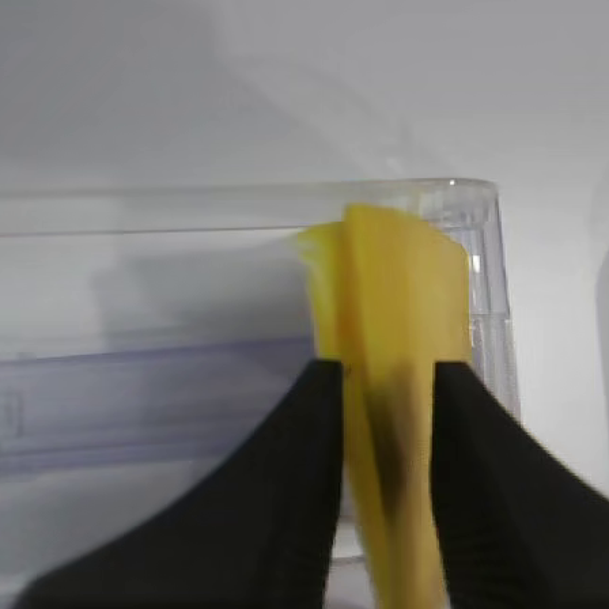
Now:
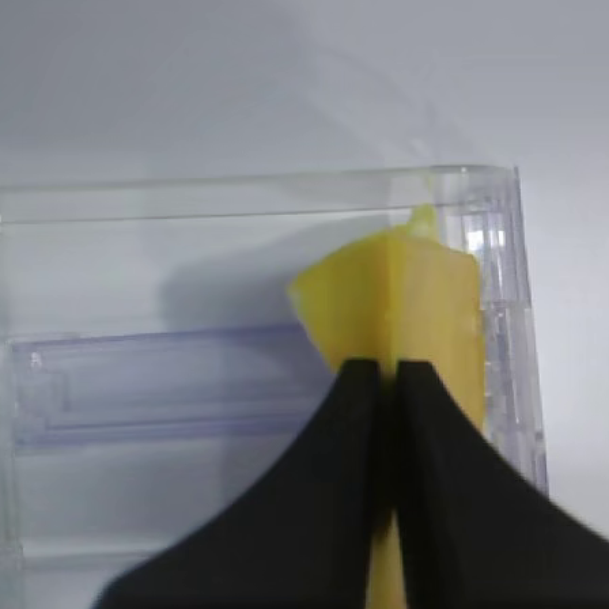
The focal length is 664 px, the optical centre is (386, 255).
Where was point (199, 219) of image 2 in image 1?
[170, 233]
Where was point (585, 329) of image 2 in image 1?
[554, 341]
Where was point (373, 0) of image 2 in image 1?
[350, 23]
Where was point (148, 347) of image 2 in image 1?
[113, 366]
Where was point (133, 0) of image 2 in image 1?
[104, 10]
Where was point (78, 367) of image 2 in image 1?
[34, 388]
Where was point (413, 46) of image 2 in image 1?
[390, 68]
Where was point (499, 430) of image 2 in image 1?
hidden
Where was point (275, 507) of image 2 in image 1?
on the gripper
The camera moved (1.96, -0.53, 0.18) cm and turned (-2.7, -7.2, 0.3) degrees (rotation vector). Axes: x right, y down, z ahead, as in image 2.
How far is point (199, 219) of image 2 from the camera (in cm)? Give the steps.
In image 1: (170, 233)
Lens distortion: small
With the camera's turn undone = (170, 233) rotated by (2.7, 7.2, -0.3) degrees = (258, 204)
Shift in x = 258 - 199 = 59 px
Pixels from centre = 258 - 386 = -128 px
Depth = (focal length * move right - pixels from centre * move ahead) / shift = (664 * 1.96 - (-128) * 0.18) / 59 = (1301.44 - (-23.04)) / 59 = 1324.48 / 59 = 22.4 cm
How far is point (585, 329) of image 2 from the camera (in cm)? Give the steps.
In image 1: (554, 341)
Lens distortion: small
With the camera's turn undone = (554, 341) rotated by (2.7, 7.2, -0.3) degrees = (645, 311)
Shift in x = 645 - 585 = 60 px
Pixels from centre = 645 - 386 = 259 px
Depth = (focal length * move right - pixels from centre * move ahead) / shift = (664 * 1.96 - 259 * 0.18) / 60 = (1301.44 - 46.62) / 60 = 1254.82 / 60 = 20.9 cm
